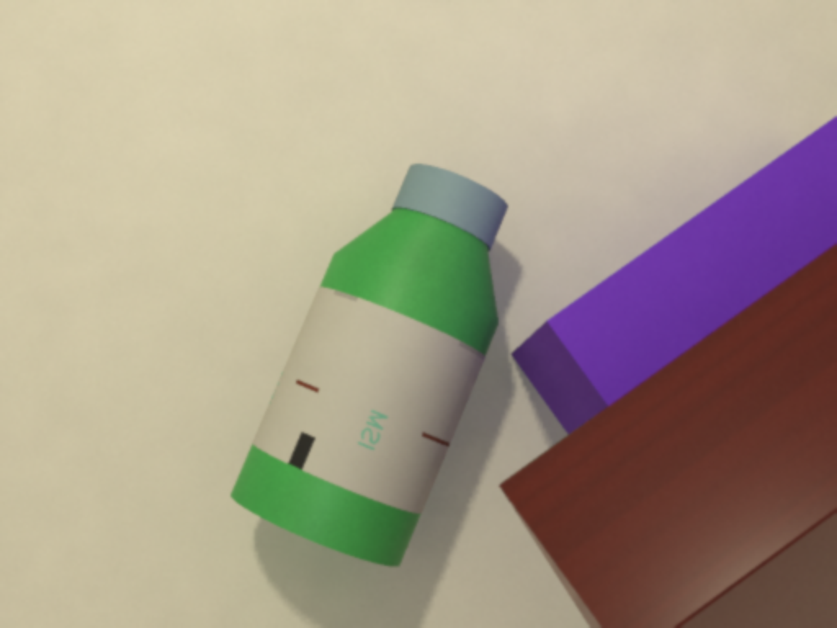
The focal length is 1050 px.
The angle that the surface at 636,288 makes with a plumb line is 90 deg.
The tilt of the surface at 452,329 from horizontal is 34 deg.
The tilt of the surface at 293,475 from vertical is 68 deg.
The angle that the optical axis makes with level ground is 84 deg.
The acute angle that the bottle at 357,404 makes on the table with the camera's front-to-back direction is 27 deg.
